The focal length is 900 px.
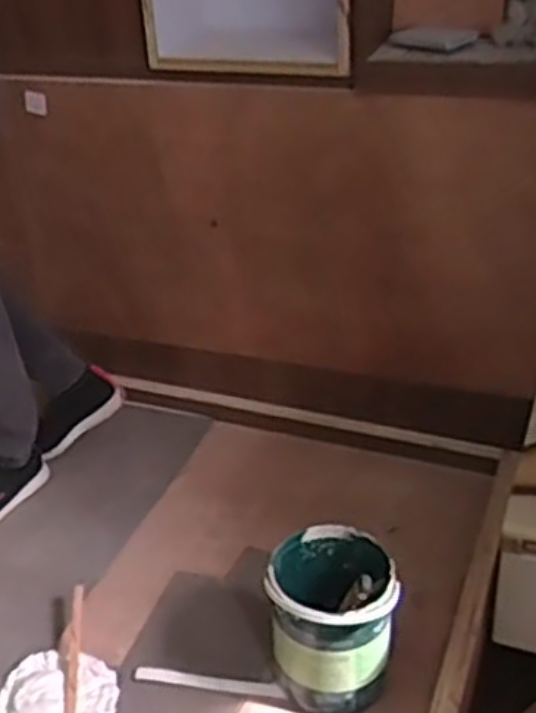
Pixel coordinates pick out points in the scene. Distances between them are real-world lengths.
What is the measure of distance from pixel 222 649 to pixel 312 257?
0.703 m

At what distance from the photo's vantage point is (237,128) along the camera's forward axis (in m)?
1.532

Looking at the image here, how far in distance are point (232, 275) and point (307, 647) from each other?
0.788 metres

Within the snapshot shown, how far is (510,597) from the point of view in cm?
134.4

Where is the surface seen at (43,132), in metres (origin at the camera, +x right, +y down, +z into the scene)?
(-0.443, -0.441, 1.748)

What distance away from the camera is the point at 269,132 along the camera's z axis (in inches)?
59.40

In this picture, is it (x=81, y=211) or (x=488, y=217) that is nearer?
(x=488, y=217)

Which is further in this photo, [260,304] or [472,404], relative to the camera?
[260,304]

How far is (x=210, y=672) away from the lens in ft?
4.229

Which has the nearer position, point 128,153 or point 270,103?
point 270,103

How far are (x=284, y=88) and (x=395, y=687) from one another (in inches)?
36.92

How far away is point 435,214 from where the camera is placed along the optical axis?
57.95 inches

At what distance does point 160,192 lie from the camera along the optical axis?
1.718 metres

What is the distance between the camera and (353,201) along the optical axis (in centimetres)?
151.8

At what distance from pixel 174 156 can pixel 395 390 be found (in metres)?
0.584

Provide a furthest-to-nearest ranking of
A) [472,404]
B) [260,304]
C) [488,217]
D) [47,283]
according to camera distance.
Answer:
[47,283] → [260,304] → [472,404] → [488,217]

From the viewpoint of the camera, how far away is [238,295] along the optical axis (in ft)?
5.933

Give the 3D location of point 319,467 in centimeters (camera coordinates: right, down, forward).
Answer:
(9.2, 20.2, 163.8)

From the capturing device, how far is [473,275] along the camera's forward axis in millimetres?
1497

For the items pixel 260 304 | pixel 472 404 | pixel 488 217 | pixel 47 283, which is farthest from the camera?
pixel 47 283

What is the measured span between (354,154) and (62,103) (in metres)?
0.580

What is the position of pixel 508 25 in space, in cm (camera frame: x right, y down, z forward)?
(38.3, -52.9, 146.9)

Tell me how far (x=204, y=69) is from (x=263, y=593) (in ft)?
2.854
